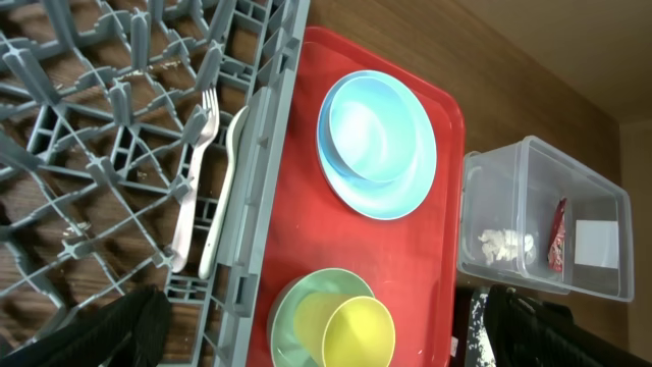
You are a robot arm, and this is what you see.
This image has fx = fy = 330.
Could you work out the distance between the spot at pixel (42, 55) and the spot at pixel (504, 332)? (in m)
About 0.350 meters.
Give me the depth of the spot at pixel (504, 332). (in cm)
It's roughly 8.5 centimeters from the lens.
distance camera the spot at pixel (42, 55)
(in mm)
Roughly 258 millimeters from the viewpoint.
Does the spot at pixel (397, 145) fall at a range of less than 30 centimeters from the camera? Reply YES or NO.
NO
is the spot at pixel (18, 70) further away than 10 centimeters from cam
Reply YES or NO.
YES
